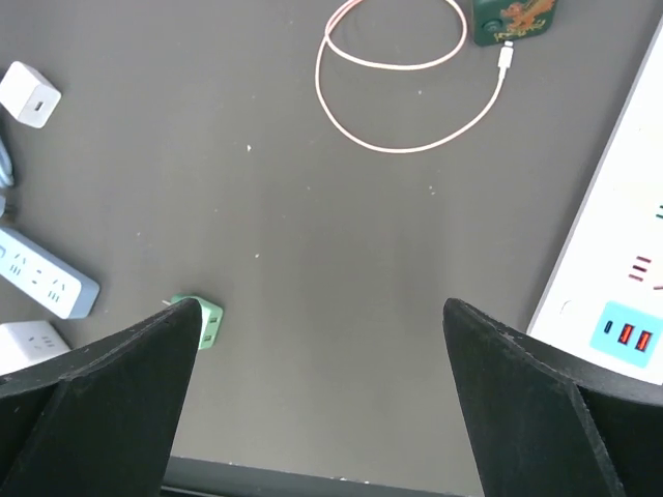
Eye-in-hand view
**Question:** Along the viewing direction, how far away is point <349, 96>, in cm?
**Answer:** 36.6

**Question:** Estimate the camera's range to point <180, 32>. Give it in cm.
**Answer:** 44.1

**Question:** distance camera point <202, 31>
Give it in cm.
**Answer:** 43.1

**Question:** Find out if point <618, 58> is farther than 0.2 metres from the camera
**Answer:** Yes

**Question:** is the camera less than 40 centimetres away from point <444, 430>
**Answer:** Yes

